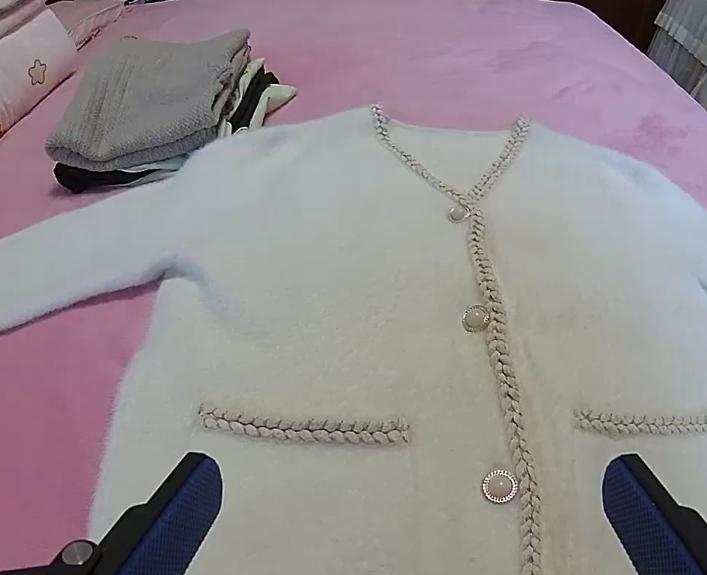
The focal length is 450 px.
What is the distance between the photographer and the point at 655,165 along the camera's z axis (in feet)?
1.70

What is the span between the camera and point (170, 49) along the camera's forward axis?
60.5 centimetres

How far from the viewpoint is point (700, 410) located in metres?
0.28

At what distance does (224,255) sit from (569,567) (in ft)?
1.19

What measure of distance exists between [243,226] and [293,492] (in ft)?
0.82

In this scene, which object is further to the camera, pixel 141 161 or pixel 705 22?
pixel 705 22

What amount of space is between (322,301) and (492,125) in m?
0.38

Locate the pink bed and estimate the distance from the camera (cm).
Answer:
[483,44], 83.1 cm

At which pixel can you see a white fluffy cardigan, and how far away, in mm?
[349,301], 358 mm

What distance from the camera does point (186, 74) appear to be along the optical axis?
0.54 meters

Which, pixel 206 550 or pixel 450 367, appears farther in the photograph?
pixel 450 367

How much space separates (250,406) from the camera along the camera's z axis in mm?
301

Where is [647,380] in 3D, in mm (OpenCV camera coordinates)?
(230, 70, 298)

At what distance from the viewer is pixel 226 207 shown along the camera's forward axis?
17.35 inches

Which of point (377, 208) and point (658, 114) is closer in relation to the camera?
point (377, 208)

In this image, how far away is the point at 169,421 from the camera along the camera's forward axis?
0.29 m

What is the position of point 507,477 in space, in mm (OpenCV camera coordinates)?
(96, 120, 257)

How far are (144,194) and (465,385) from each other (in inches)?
15.62

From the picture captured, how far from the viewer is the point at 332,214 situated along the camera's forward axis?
1.408ft
